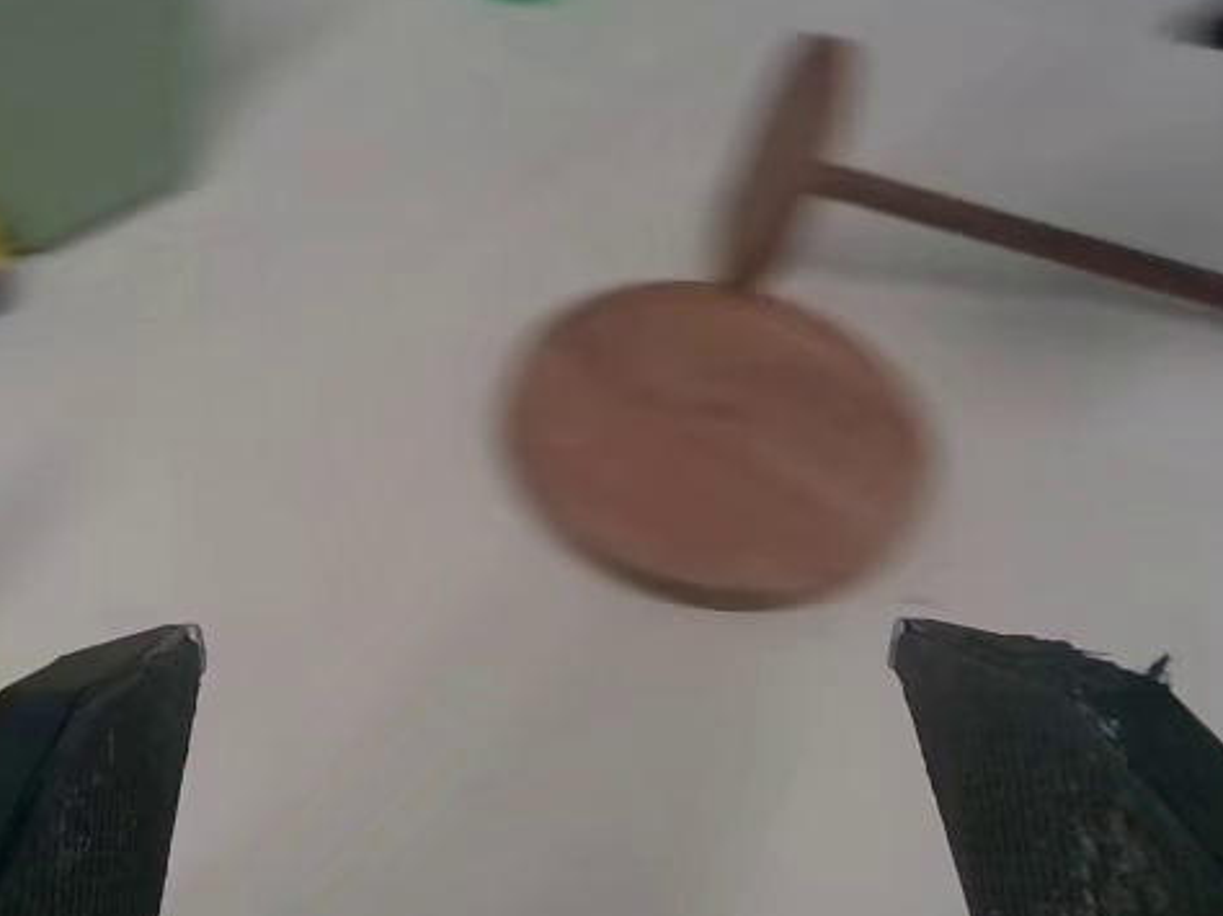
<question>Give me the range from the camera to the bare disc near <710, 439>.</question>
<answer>Approx. 0.324 metres.</answer>
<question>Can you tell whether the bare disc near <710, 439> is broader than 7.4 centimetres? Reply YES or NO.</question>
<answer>YES.</answer>
